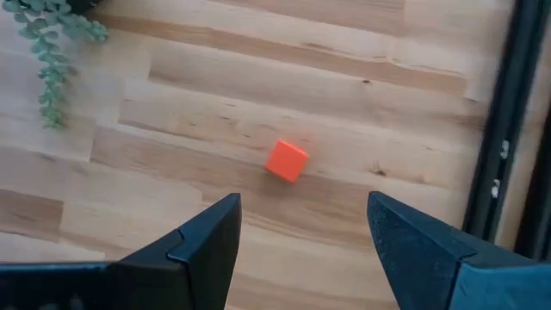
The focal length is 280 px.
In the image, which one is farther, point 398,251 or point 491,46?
point 491,46

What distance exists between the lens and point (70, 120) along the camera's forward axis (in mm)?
282

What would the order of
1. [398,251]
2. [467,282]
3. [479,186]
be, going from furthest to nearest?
[479,186] > [398,251] > [467,282]

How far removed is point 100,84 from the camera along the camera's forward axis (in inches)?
11.05

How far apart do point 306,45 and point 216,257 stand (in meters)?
0.247

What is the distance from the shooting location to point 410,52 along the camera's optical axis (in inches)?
10.87

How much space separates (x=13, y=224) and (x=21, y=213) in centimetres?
1.4

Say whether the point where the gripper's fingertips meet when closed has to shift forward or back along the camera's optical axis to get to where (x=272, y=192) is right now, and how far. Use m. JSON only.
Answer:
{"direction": "forward", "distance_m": 0.174}

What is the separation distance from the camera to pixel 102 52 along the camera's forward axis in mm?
279

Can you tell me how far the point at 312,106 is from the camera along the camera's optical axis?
0.917 ft

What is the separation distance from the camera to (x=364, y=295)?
286mm

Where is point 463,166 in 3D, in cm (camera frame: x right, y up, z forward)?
(18.5, -1.2, 28.0)

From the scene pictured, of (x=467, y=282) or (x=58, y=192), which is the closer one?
(x=467, y=282)

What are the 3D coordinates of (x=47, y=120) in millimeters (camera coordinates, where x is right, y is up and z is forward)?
(-238, 35, 281)

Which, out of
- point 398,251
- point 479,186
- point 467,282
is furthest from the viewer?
point 479,186

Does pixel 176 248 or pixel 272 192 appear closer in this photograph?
pixel 176 248

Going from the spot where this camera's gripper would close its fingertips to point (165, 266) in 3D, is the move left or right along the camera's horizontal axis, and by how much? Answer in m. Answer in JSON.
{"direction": "left", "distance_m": 0.033}

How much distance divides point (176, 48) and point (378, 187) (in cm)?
24.6

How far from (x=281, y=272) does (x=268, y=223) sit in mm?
53

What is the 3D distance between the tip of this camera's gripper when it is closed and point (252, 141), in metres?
0.180

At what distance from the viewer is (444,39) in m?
0.275

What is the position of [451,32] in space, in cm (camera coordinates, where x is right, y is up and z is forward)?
(17.0, 12.2, 27.5)

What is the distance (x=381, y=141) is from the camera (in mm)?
280

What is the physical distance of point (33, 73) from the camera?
281mm

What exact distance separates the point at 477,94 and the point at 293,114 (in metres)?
0.186

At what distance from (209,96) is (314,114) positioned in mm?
107

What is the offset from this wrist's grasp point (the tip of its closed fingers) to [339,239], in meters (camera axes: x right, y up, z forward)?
(0.049, -0.068, 0.175)
